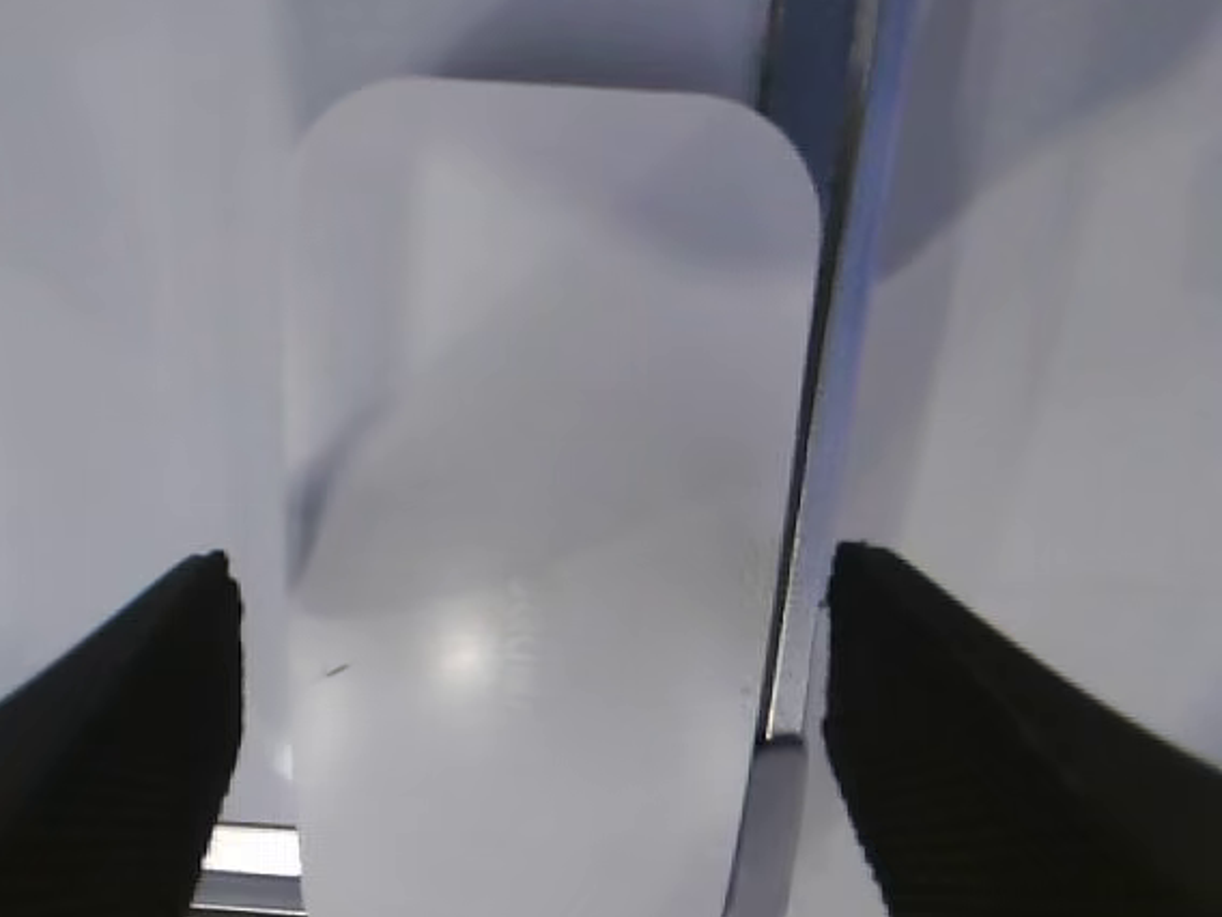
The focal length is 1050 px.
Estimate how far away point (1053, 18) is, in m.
0.149
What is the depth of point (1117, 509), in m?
0.174
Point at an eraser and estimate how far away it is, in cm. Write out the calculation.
Position in the image: (545, 500)
Opposite edges: (291, 510), (779, 531)
Apparent size = √((779 − 291)² + (531 − 510)²) = 488 px
Actual size ≈ 6.0 cm
Depth = focal length × actual size ÷ apparent size = 1050 × 6.0 ÷ 488 = 12.9 cm
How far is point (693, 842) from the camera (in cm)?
14.8
